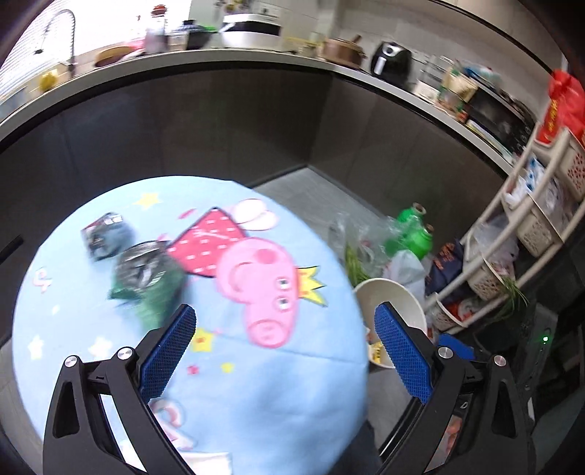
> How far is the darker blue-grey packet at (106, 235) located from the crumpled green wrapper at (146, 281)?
Around 12 centimetres.
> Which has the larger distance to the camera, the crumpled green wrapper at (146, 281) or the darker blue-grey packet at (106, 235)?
The darker blue-grey packet is more distant.
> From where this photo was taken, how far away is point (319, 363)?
About 23 centimetres.
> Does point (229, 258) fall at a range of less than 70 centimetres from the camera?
Yes
